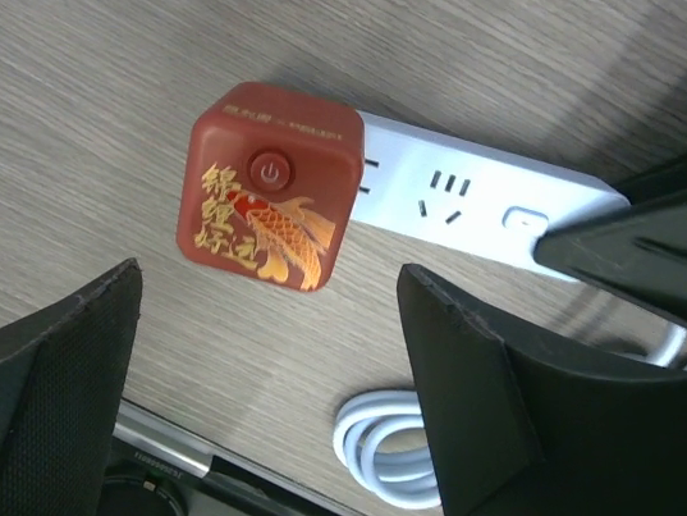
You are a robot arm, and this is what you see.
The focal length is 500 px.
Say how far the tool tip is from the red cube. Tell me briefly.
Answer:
The separation between the fingertips and the red cube measures 2.8 centimeters.
